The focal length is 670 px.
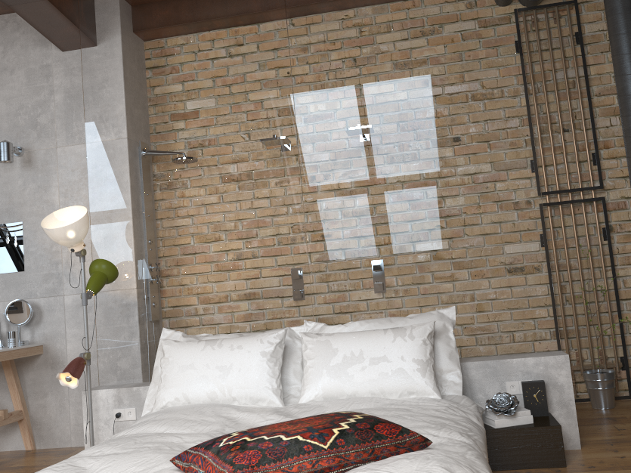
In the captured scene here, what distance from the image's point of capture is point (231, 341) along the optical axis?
3622mm

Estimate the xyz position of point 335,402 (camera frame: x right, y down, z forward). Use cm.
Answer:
(10, 80, 327)

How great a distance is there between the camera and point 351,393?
3.36 meters

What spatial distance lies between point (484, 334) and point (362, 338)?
0.83 meters

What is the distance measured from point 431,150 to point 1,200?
3.34 metres

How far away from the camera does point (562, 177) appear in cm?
479

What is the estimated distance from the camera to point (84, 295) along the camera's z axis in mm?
3942

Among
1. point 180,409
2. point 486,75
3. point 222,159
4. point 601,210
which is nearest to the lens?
point 180,409

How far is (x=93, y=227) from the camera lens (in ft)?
14.3

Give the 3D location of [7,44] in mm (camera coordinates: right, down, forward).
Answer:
(-2424, -1517, 5279)

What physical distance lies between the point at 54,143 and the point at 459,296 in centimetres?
328

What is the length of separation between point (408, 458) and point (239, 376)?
154 centimetres

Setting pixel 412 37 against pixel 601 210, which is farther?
pixel 601 210

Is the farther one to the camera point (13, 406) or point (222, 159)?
point (13, 406)

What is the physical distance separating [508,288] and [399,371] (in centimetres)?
96

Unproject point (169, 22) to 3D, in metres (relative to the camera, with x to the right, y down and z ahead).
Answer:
(-0.95, -1.40, 4.36)

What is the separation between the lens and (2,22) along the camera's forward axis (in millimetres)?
5302

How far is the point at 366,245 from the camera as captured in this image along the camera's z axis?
4.03 m

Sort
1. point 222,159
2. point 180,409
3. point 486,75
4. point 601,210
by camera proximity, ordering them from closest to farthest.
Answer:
point 180,409
point 486,75
point 222,159
point 601,210

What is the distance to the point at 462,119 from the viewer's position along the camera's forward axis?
398cm

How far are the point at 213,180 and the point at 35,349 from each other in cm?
196

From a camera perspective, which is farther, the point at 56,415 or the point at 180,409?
the point at 56,415

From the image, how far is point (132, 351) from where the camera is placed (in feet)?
14.0
